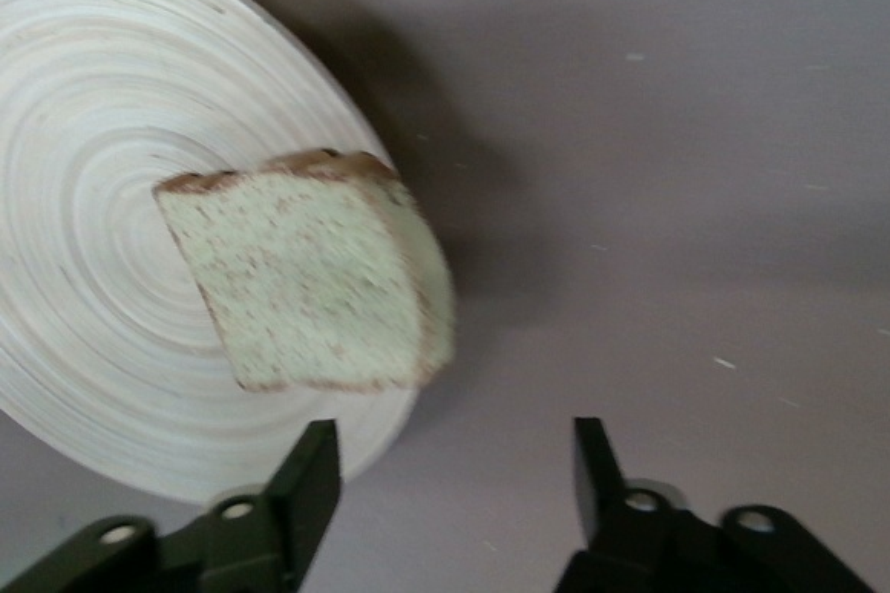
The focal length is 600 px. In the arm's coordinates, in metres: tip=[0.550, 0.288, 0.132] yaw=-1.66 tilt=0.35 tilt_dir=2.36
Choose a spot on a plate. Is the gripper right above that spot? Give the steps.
Plate: pixel (144, 72)
Going straight down, the gripper lands at: (532, 247)
Offset right in the picture ≈ -0.170 m
Offset up in the picture ≈ 0.085 m
Picture right, in the arm's axes = (cos(yaw), sin(yaw)) = (cos(-1.66), sin(-1.66)) = (-0.089, -0.996)
Picture up, in the arm's axes = (-sin(yaw), cos(yaw)) = (0.996, -0.089)
Move = offset right × picture right + offset up × picture up = -0.170 × (-0.089, -0.996) + 0.085 × (0.996, -0.089) = (0.100, 0.162) m
New position = tip + move = (0.550, 0.288) + (0.100, 0.162) = (0.650, 0.450) m
Distance to move = √(0.100² + 0.162²) = 0.190 m
Lined up (within 0.02 m)? 0.190 ≥ 0.02, so no
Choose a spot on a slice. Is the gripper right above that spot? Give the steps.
Slice: pixel (311, 252)
Going straight down, the gripper lands at: (532, 247)
Offset right in the picture ≈ -0.087 m
Offset up in the picture ≈ 0.014 m
Picture right, in the arm's axes = (cos(yaw), sin(yaw)) = (cos(-1.66), sin(-1.66)) = (-0.089, -0.996)
Picture up, in the arm's axes = (-sin(yaw), cos(yaw)) = (0.996, -0.089)
Move = offset right × picture right + offset up × picture up = -0.087 × (-0.089, -0.996) + 0.014 × (0.996, -0.089) = (0.022, 0.085) m
New position = tip + move = (0.550, 0.288) + (0.022, 0.085) = (0.572, 0.373) m
Distance to move = √(0.022² + 0.085²) = 0.088 m
Lined up (within 0.02 m)? 0.088 ≥ 0.02, so no
